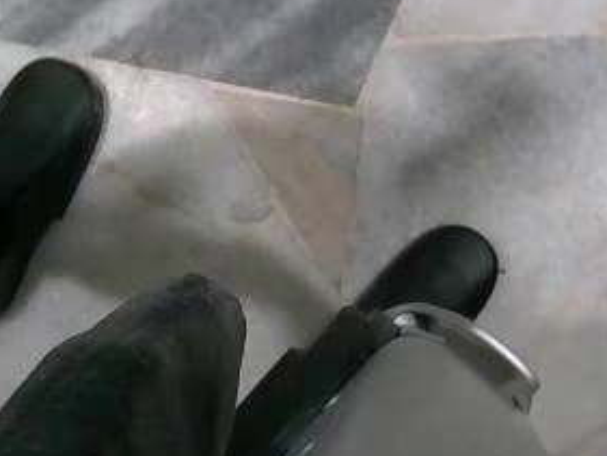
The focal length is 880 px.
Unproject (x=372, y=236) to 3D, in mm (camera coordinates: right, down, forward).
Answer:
(50, 7, 625)

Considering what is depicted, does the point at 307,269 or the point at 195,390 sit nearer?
the point at 195,390

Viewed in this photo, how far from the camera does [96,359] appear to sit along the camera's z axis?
0.252ft

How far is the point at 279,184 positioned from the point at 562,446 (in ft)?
0.912

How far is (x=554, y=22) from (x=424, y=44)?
92 mm

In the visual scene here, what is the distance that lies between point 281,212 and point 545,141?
19.3 cm

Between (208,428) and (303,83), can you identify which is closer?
(208,428)

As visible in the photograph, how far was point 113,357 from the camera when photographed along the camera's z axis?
0.254ft

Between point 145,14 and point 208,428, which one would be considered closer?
point 208,428

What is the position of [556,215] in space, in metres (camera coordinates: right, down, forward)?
(0.179, -0.009, 0.604)

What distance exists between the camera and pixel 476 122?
61.0cm

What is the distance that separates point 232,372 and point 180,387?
0.066 ft

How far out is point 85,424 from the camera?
0.069 m

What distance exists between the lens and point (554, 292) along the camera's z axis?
607 millimetres

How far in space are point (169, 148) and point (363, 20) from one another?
16.4cm

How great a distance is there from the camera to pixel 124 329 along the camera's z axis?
8.4 centimetres

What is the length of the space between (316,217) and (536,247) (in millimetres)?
158

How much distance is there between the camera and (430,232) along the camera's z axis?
614 millimetres

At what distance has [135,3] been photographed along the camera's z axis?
2.108 feet

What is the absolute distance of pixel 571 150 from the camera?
601 mm

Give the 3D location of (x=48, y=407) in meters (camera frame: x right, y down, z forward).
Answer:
(-0.019, 0.014, 0.070)
